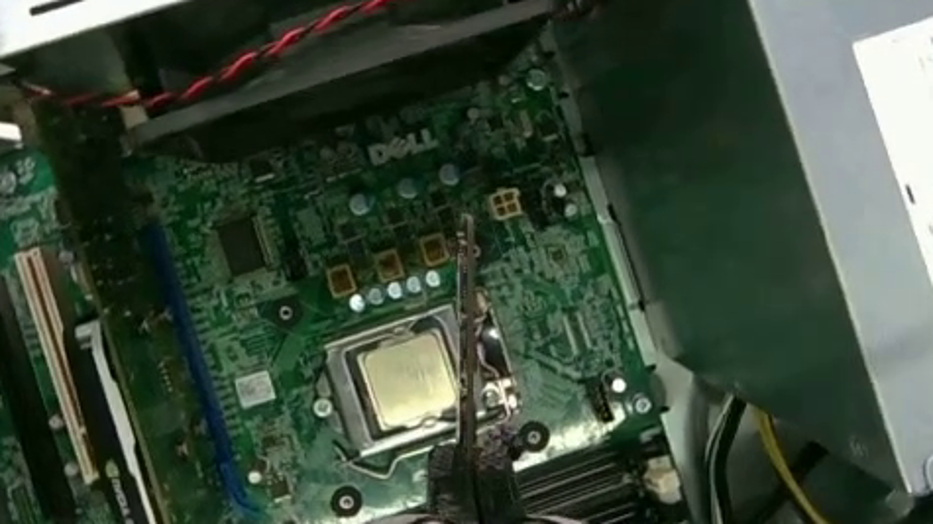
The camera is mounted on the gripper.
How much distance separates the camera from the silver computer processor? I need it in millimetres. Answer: Around 291 mm.
